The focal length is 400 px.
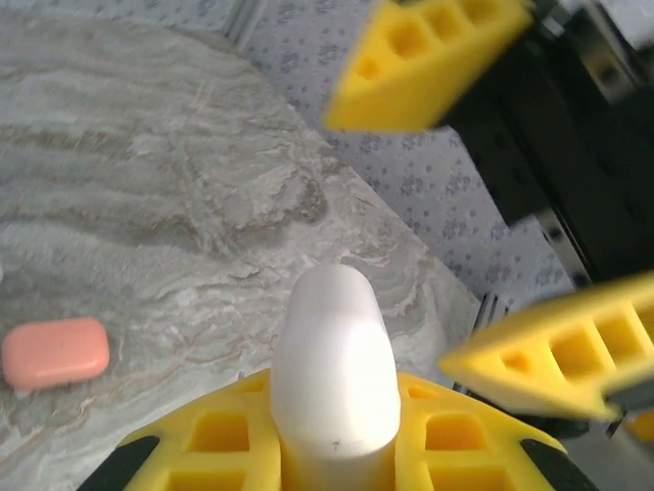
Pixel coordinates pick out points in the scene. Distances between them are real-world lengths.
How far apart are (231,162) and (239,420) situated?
0.51 m

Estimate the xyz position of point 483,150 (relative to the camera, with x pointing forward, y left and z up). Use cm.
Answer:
(16.7, -6.3, 4.0)

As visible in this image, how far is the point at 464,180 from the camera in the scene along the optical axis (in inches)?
28.60

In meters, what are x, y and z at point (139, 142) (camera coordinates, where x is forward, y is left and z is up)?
(0.457, 0.221, 0.119)

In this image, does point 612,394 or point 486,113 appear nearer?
point 612,394

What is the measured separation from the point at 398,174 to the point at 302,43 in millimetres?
315

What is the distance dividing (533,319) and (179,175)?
433mm

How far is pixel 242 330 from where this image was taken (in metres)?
0.38

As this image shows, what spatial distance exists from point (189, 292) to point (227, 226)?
10.6cm

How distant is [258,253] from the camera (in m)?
0.46

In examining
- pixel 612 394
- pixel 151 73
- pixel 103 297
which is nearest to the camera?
pixel 612 394

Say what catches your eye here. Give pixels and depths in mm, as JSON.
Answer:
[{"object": "closed white charging case", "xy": [337, 368], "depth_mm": 61}, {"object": "pink case", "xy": [56, 351], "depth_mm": 263}]

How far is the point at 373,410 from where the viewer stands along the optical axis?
0.06m

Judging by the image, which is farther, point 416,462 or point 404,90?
point 404,90

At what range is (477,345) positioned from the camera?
0.357 feet

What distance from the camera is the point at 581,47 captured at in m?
0.13

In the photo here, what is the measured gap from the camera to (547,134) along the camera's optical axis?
0.14 meters

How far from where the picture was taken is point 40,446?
245mm
